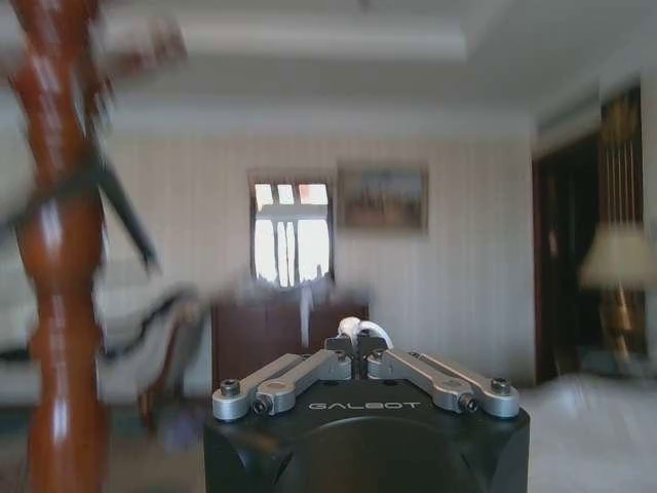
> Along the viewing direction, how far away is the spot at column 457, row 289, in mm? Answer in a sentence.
The spot at column 457, row 289 sits 3579 mm from the camera.
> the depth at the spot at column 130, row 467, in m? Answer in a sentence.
Looking through the camera, the spot at column 130, row 467 is about 2.258 m away.
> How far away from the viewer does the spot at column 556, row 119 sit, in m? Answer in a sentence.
The spot at column 556, row 119 is at a depth of 3.284 m.
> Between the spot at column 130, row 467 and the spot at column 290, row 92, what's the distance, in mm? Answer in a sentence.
Measured in 3D, the distance from the spot at column 130, row 467 to the spot at column 290, row 92 is 2764 mm.
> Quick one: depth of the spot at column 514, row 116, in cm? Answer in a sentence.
In camera coordinates, the spot at column 514, row 116 has a depth of 366.2 cm.
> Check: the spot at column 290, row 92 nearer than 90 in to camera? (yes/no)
no
